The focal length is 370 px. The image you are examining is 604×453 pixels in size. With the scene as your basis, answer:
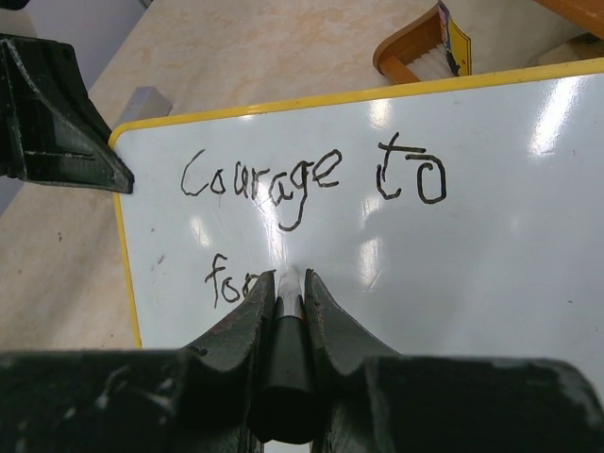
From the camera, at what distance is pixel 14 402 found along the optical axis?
0.031 meters

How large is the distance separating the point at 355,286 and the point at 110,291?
0.370 metres

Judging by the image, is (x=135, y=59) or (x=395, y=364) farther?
(x=135, y=59)

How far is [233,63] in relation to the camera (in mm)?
566

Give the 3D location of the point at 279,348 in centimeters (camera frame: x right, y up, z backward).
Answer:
(-0.6, -3.0, -9.3)

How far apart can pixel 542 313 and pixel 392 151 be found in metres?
0.108

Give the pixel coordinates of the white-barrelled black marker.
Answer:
[285,288]

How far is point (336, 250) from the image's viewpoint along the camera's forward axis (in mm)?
218

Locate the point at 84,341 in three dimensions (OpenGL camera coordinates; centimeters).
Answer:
(-26.4, -13.5, -44.4)

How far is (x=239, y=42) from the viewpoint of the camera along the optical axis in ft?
1.914

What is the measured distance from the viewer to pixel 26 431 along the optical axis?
0.030 metres

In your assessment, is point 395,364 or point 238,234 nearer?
point 395,364

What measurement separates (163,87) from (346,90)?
33.3 cm

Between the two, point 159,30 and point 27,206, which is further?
point 159,30

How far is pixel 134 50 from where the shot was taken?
70.6 cm

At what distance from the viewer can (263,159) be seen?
22.9 cm

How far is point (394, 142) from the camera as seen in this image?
19.3cm
